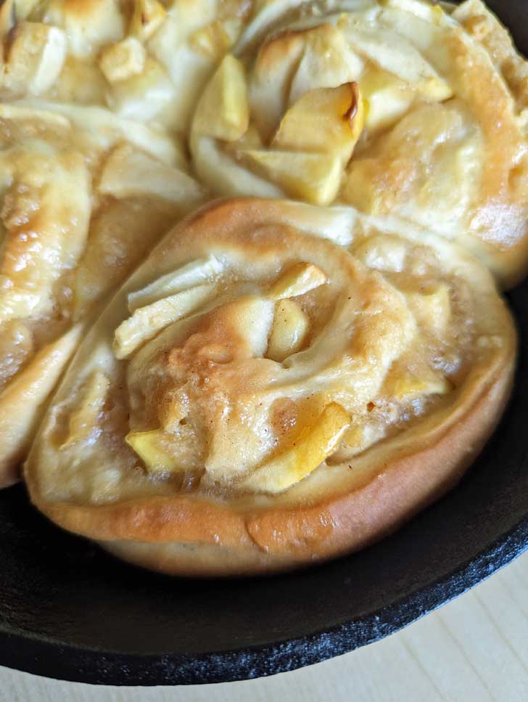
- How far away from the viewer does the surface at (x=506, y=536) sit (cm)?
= 18
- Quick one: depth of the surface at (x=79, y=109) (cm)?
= 23
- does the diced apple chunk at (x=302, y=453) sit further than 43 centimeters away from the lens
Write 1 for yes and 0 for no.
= 0
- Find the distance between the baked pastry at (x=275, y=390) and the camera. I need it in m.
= 0.18
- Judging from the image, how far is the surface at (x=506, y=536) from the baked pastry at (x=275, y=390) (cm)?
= 5
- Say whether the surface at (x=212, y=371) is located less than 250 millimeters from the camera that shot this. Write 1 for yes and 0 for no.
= 1
